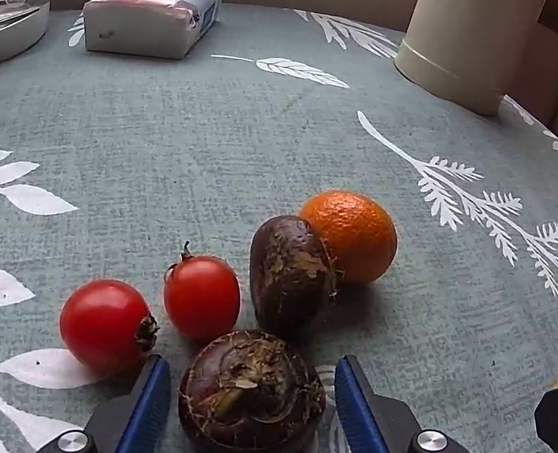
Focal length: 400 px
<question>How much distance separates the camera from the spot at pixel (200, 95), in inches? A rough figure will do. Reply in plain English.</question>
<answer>From where the picture was taken, the spot at pixel (200, 95) is about 10 in away.</answer>
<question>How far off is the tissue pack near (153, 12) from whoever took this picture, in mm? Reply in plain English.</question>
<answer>The depth of the tissue pack near (153, 12) is 272 mm.</answer>
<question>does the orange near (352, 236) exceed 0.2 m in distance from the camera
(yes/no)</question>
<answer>no</answer>
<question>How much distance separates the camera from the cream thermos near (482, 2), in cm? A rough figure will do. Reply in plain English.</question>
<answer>The range from the camera to the cream thermos near (482, 2) is 30 cm.</answer>
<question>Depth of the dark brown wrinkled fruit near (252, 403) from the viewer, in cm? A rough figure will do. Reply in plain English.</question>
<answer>The dark brown wrinkled fruit near (252, 403) lies at roughly 10 cm from the camera.</answer>
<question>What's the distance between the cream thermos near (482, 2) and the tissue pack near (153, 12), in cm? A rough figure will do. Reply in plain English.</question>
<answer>The tissue pack near (153, 12) lies at a distance from the cream thermos near (482, 2) of about 29 cm.</answer>
